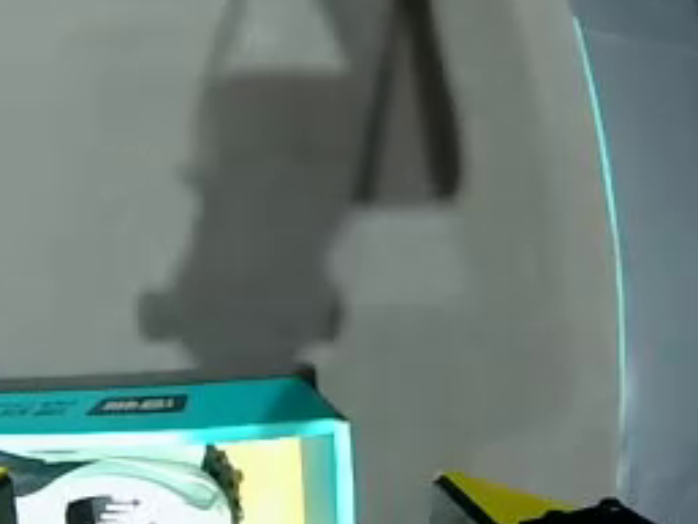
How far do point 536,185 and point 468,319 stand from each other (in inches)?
4.90

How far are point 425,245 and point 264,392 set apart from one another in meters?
0.165

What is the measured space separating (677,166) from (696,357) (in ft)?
1.824

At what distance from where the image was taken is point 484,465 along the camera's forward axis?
1.420ft

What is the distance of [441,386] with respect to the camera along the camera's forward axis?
0.428 m

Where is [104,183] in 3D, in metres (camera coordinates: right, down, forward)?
(-0.173, -0.058, 0.383)

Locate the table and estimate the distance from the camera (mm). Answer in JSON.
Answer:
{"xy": [25, 115], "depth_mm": 372}

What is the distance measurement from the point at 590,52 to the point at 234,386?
1500 mm

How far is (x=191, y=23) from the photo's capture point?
1.321ft

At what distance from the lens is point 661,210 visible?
1.480 meters

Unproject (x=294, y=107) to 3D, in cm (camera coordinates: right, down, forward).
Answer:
(-3.8, -11.5, 41.6)

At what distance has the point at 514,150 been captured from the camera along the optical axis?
17.83 inches

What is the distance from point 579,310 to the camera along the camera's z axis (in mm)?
460

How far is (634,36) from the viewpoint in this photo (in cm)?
151.0

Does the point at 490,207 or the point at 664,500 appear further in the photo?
the point at 664,500

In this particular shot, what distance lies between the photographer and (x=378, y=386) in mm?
417

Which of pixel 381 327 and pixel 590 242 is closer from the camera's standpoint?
pixel 381 327

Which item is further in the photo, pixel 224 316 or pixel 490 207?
pixel 490 207
